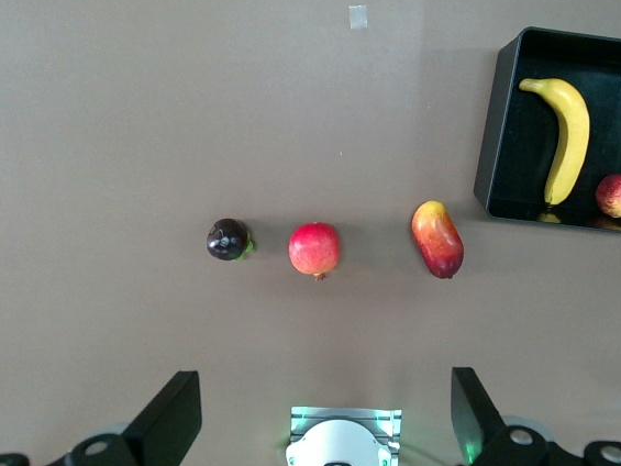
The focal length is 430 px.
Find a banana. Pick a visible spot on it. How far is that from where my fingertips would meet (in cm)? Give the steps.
Where the fingertips would meet: at (328, 379), depth ≈ 16.4 cm
Banana: at (565, 100), depth ≈ 59.1 cm
Ahead = object depth − fingertip depth = 59.1 − 16.4 = 42.7 cm
Right of the fingertips ≈ 30.4 cm
Down from the fingertips ≈ -22.6 cm
Distance = √(ahead² + right² + down²) = √(42.7² + 30.4² + (-22.6)²) = 57.1 cm
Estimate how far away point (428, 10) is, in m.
0.590
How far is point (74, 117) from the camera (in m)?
0.622
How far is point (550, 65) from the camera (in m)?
0.612
